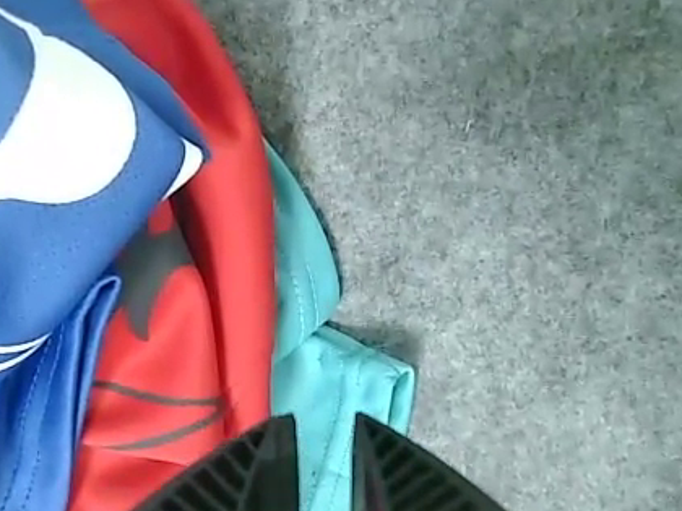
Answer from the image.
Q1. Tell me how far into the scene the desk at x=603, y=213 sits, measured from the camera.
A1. Somewhere near 22.6 cm.

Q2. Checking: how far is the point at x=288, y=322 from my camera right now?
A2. Estimated at 22.5 cm.

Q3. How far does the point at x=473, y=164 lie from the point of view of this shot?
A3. It's roughly 22.9 cm from the lens.

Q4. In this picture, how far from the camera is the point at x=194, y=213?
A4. Looks like 20.0 cm.

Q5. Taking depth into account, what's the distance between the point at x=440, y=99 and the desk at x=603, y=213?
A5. Straight line: 6.1 cm.

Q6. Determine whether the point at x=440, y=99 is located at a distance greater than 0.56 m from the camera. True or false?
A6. False.

